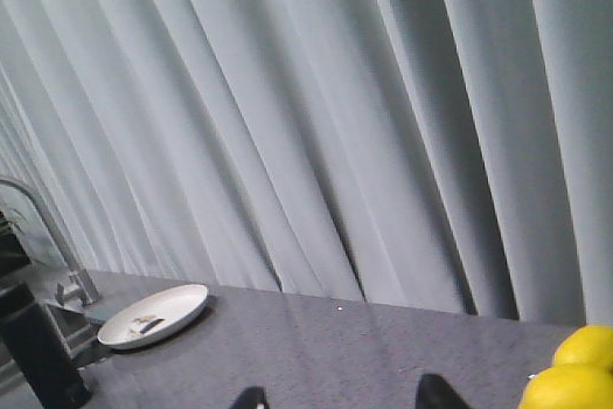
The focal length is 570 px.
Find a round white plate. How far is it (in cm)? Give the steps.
Pixel: (157, 316)
Endpoints: (103, 343), (207, 291)
Size in pixels = √((207 - 103)² + (343 - 291)²) = 116 px
Actual size ≈ 20.6 cm
Depth = focal length · actual size / size in pixels = 570 · 20.6 / 116 = 101.2 cm
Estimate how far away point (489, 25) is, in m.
0.601
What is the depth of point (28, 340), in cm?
84.6
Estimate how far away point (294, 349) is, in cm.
84.6
